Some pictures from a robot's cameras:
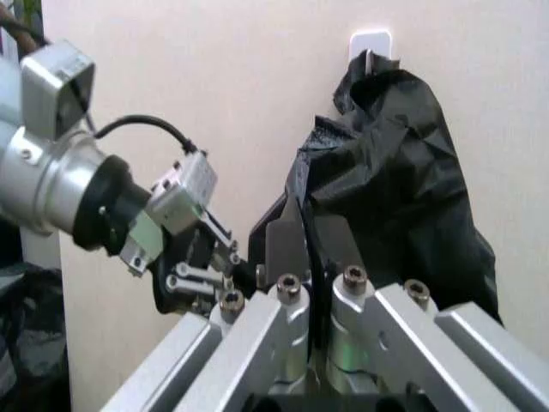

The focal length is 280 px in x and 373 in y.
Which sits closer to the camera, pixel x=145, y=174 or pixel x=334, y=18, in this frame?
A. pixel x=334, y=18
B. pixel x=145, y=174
A
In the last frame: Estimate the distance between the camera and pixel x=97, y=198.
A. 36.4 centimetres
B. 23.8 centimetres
B
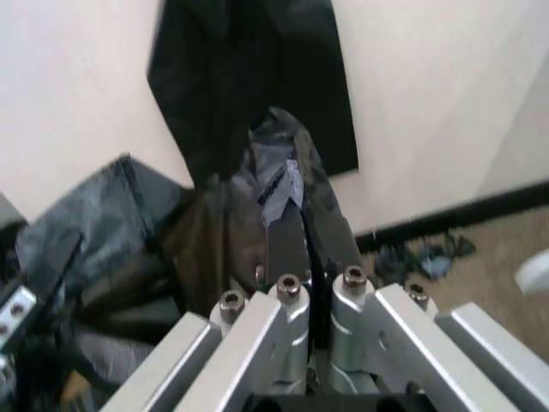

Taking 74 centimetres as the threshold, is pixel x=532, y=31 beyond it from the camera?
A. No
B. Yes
A
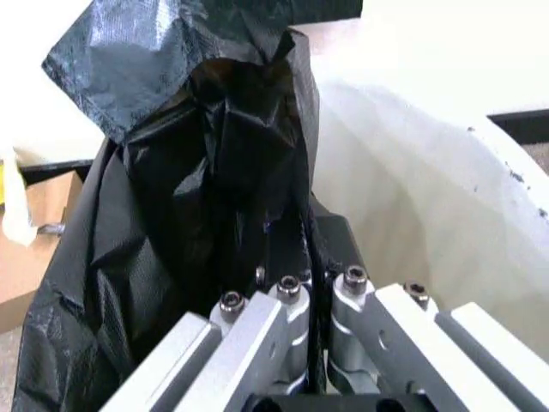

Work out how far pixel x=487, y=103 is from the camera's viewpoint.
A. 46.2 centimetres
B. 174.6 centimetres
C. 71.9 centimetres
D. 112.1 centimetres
A
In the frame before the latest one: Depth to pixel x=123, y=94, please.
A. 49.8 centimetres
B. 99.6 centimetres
A
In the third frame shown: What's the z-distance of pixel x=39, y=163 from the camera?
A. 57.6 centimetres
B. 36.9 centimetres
A
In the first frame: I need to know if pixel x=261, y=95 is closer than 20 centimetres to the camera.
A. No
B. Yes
A
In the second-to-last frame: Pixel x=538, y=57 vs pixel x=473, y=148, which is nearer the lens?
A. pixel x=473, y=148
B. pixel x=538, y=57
B
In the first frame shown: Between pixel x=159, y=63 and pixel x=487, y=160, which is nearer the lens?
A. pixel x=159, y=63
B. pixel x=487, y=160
B
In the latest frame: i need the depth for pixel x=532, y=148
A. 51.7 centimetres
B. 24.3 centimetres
A
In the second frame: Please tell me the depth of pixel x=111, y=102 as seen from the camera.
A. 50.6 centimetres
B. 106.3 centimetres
A
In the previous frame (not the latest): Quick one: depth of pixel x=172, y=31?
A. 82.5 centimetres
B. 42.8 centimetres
B
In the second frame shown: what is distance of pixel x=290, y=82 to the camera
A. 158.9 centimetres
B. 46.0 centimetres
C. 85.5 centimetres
B
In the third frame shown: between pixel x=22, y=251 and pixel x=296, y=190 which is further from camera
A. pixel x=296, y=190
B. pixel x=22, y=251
B
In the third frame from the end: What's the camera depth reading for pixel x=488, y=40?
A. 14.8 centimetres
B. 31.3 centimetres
B
